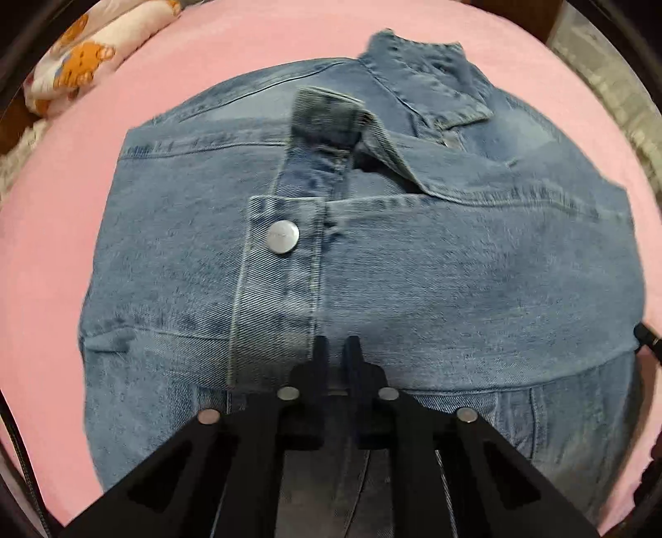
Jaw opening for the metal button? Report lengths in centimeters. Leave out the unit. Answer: 1.8
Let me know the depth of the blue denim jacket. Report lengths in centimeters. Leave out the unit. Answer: 12.4
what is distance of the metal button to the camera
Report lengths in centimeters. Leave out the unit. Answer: 12.9
